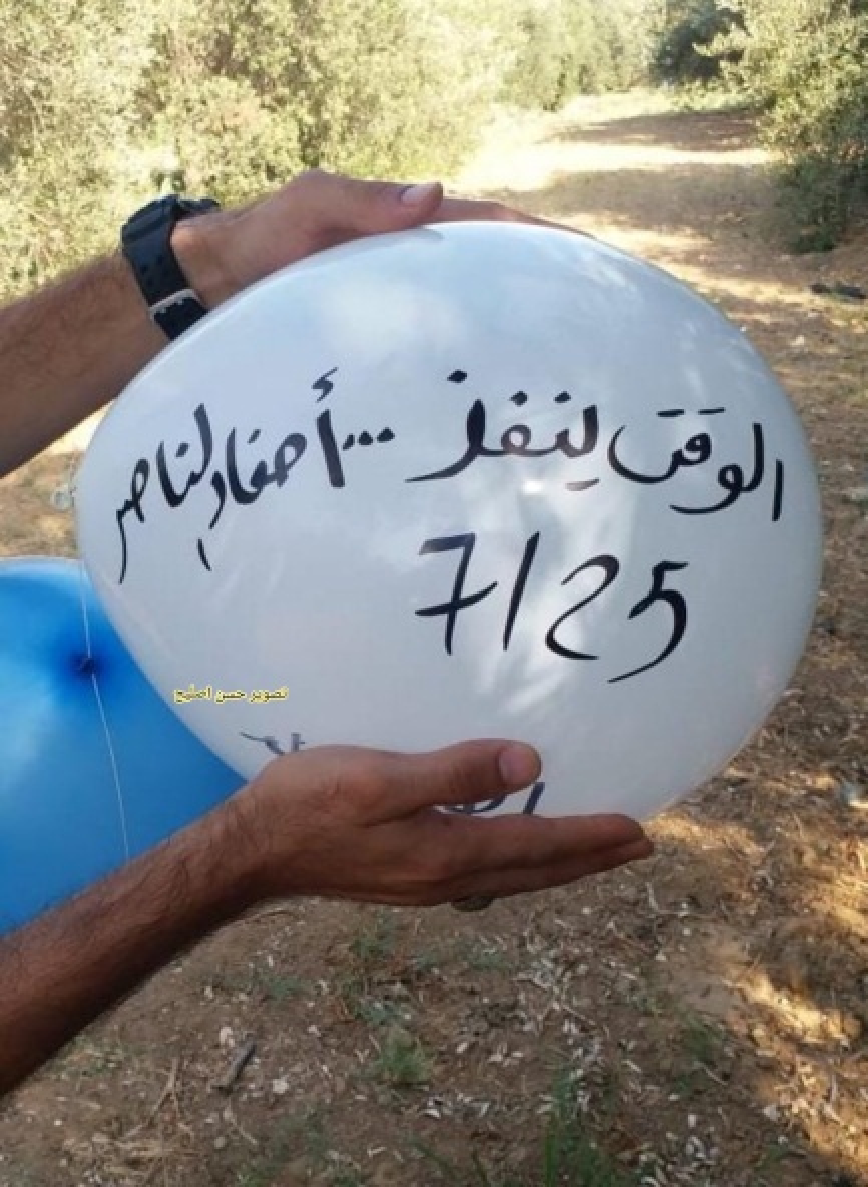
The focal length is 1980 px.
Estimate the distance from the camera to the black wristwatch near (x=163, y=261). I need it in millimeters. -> 899 millimeters
